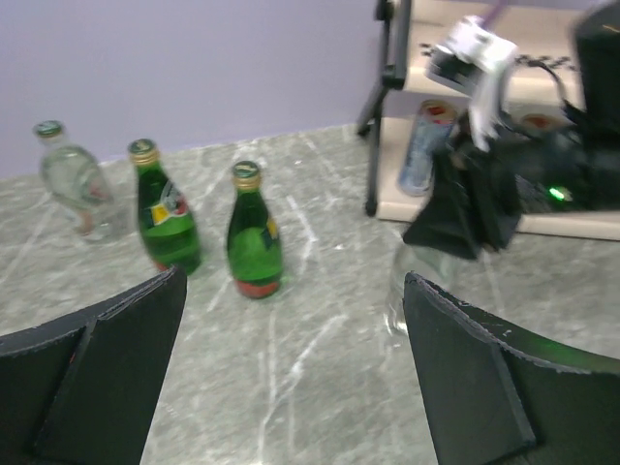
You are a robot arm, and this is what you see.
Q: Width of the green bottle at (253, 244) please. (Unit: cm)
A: 5.3 cm.
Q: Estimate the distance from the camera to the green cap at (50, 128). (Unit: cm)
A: 41.5 cm.
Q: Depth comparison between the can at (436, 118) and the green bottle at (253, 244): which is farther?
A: The can.
